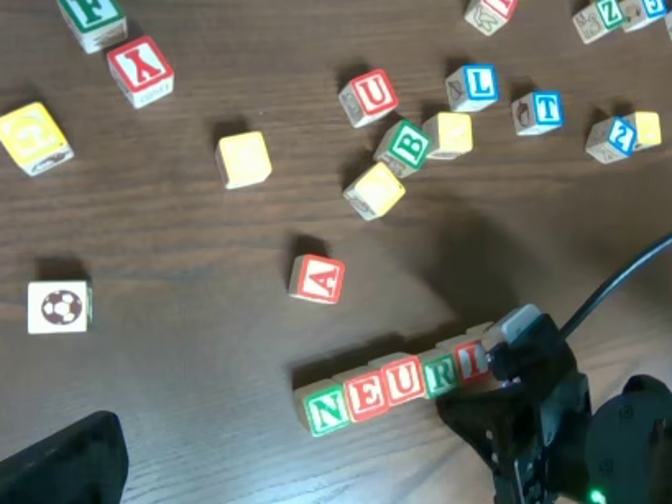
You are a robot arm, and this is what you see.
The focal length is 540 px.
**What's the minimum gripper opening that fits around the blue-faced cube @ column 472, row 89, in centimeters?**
4

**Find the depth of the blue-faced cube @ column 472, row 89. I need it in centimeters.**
44

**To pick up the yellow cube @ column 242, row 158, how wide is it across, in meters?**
0.03

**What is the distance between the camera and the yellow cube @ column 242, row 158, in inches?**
14

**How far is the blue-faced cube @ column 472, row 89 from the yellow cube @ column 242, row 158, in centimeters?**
20

